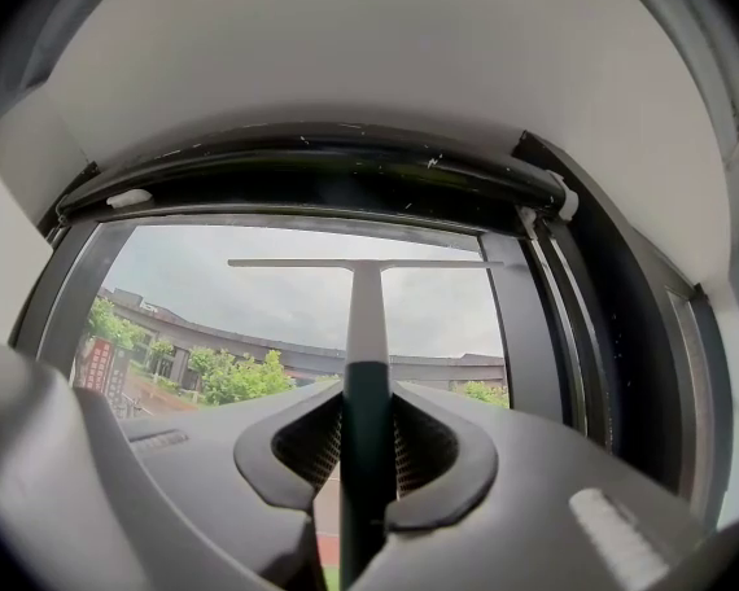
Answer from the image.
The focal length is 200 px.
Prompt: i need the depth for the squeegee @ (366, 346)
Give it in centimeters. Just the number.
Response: 9.9

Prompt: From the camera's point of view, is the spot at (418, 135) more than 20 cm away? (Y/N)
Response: N.

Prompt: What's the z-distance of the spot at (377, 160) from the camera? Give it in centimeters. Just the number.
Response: 11.5

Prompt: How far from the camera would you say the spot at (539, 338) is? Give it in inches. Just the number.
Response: 4.7

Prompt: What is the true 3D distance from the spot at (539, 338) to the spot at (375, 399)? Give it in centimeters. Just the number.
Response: 13.2

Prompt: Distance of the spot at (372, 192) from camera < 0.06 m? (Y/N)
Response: N.

